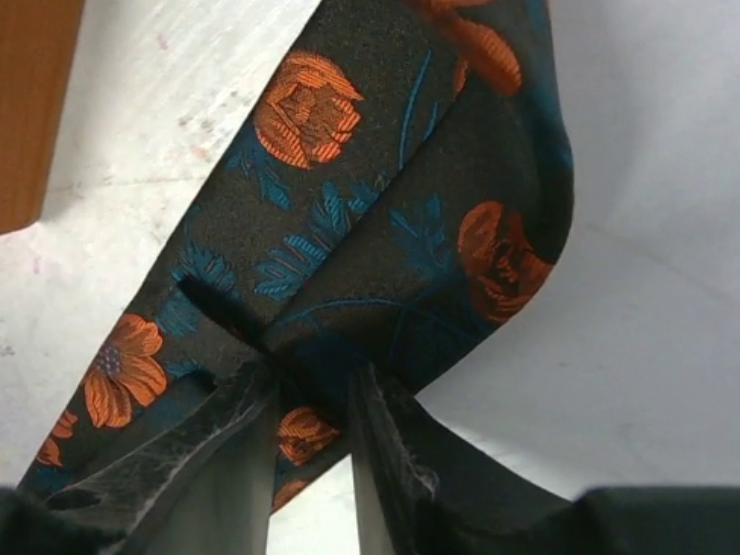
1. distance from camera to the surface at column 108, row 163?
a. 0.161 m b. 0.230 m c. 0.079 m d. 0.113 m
a
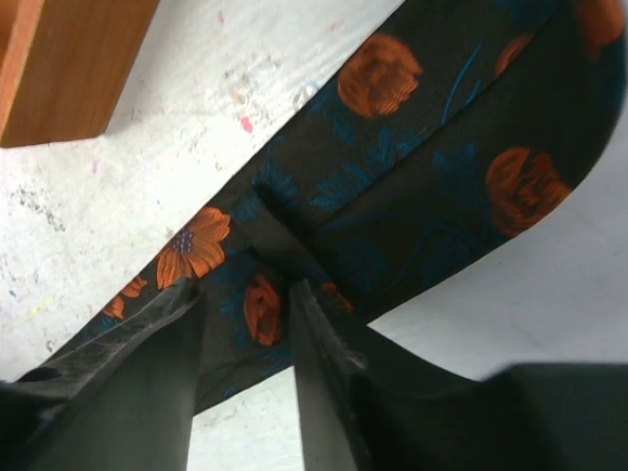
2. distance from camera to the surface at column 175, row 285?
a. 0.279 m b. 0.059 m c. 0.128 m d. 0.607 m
c
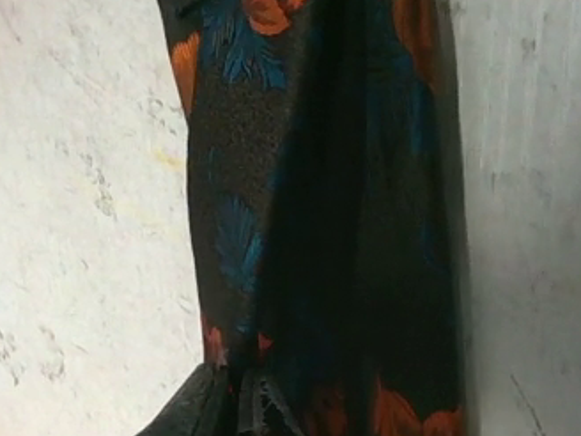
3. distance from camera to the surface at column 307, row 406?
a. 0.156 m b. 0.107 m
a
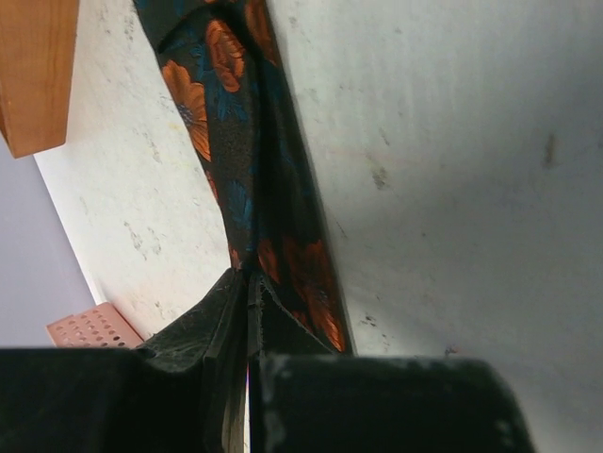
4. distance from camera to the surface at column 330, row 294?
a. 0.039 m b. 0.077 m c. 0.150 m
c
